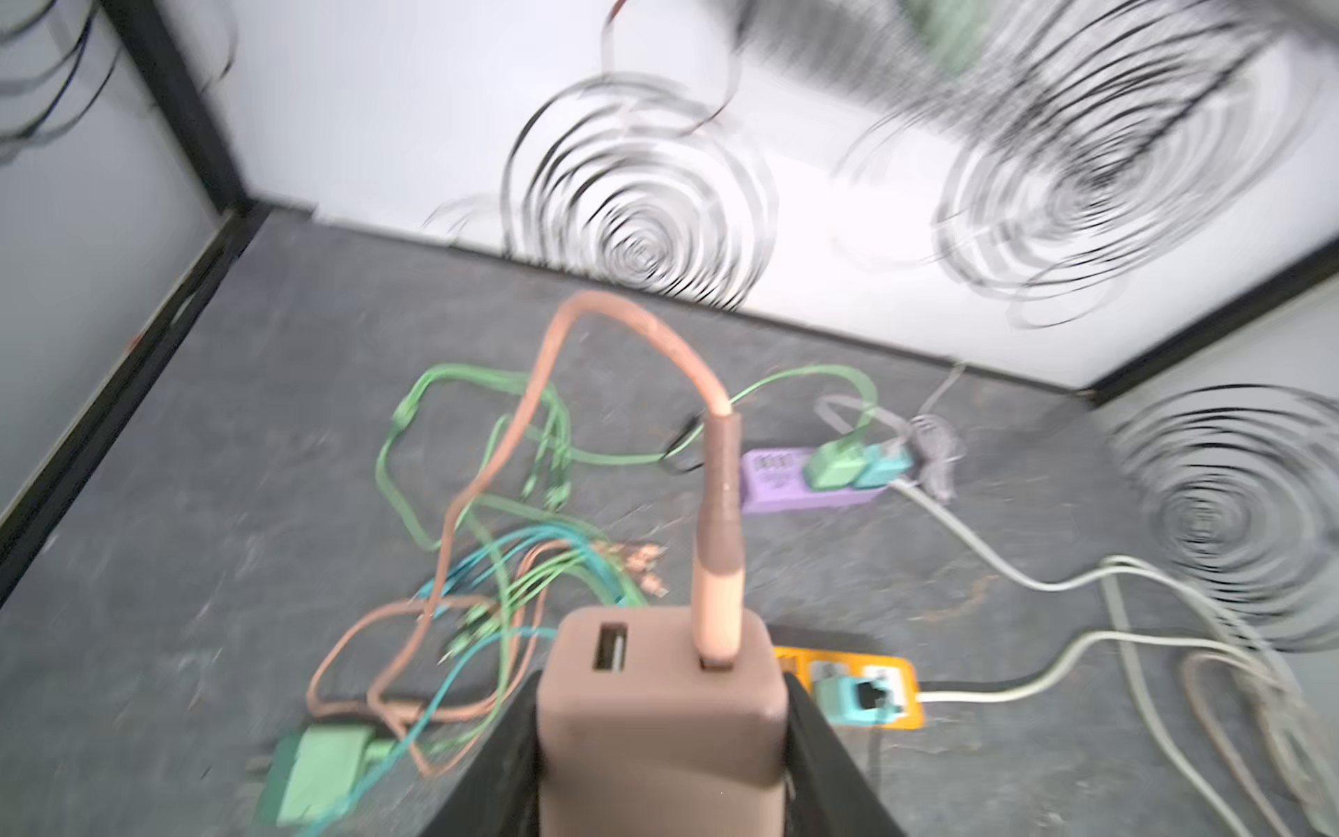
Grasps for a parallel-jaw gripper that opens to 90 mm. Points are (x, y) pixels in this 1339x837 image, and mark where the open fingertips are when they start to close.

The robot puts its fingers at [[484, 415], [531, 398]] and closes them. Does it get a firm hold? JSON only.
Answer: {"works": false, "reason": "finger_hits_object"}

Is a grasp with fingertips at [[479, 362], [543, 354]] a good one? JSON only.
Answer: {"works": false, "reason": "misses"}

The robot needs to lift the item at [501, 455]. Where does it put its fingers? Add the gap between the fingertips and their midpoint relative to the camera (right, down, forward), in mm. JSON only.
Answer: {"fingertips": [[439, 368], [577, 349]], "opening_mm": 86, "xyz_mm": [-98, -40, 300]}

